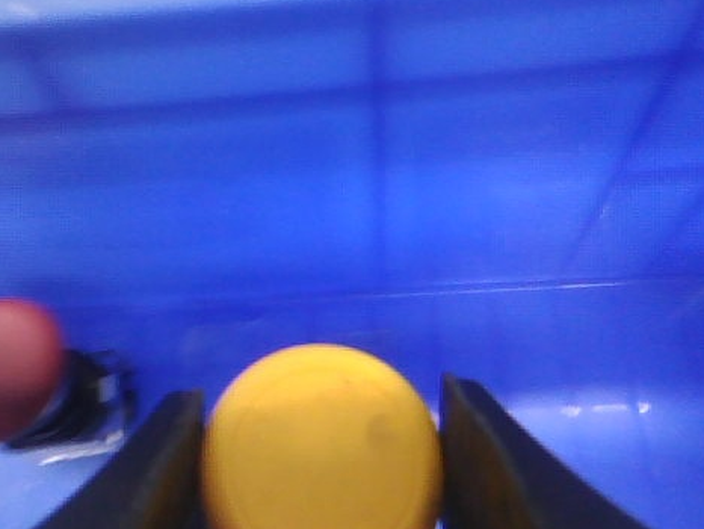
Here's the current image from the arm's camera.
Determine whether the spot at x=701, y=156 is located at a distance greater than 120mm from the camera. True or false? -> True
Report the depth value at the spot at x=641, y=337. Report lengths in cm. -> 25.4cm.
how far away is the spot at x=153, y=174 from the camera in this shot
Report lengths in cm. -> 18.1cm.
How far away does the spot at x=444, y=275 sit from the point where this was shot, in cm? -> Somewhere near 24.6cm.
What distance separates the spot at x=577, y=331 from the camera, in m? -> The spot at x=577, y=331 sits about 0.255m away.
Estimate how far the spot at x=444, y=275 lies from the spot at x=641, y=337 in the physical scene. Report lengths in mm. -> Around 69mm, point to point.
